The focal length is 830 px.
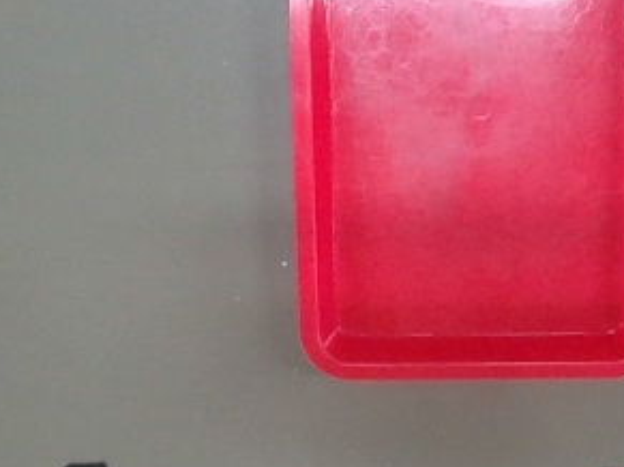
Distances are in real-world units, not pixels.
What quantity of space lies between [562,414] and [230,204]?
30.0 centimetres

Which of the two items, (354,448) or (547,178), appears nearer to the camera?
(547,178)

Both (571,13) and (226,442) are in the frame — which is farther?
(226,442)

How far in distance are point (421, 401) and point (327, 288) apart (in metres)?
0.118

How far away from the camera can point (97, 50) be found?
2.023ft

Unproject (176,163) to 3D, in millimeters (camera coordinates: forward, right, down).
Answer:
(627, -97, -52)

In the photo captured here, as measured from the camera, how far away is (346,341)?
626 mm

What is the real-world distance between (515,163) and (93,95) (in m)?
0.312

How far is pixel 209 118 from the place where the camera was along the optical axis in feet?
2.023

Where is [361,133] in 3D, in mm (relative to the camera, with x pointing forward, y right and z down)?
(603, 37, -73)

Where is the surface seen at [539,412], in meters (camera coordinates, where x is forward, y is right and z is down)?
(0.631, 0.176, 0.138)

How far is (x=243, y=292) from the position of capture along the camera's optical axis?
641 mm

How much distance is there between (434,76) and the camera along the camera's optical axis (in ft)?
1.923

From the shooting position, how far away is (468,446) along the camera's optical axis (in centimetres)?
64.5

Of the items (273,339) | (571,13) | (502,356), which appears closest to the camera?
(571,13)

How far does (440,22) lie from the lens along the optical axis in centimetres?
57.7

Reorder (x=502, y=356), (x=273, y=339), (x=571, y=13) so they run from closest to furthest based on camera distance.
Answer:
1. (x=571, y=13)
2. (x=502, y=356)
3. (x=273, y=339)

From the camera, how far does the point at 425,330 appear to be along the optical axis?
627 millimetres

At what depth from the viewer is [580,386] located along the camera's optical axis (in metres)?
0.622

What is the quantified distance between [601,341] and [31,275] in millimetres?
433

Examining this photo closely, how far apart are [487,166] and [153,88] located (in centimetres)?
25.0
